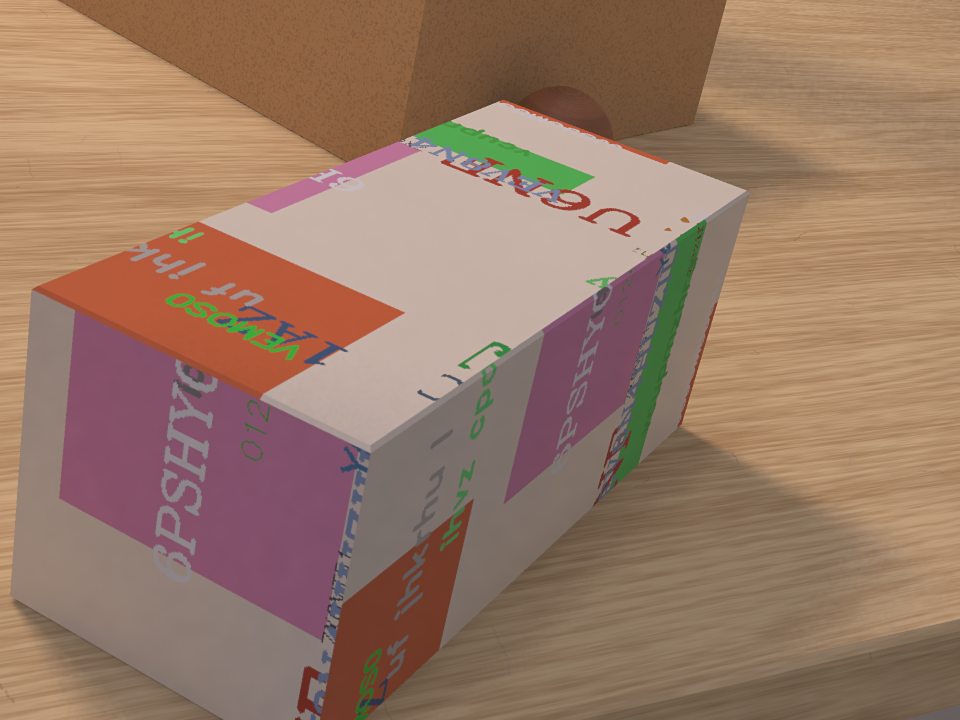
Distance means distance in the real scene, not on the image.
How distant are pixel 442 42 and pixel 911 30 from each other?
46.8cm

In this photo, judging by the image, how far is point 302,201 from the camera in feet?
1.128

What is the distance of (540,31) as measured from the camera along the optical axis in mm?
571

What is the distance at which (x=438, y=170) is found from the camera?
0.376 m

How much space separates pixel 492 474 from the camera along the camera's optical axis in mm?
317

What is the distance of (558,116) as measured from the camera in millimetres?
545

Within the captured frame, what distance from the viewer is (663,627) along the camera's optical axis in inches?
13.94

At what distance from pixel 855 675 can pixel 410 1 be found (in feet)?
0.888

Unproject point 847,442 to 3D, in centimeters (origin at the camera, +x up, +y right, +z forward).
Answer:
(-2.3, 10.4, 44.9)

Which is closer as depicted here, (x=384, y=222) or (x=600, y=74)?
(x=384, y=222)

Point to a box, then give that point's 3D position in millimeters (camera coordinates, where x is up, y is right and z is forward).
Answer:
[357, 406], at (-8, -21, 271)

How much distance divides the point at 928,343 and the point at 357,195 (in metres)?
0.246

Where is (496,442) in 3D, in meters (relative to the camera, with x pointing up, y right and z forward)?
(-0.016, 0.003, 0.311)

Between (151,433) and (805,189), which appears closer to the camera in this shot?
(151,433)

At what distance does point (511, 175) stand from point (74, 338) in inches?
5.21

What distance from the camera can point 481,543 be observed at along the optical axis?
327 mm

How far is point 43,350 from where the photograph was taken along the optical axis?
0.290m

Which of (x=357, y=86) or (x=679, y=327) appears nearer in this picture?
(x=679, y=327)
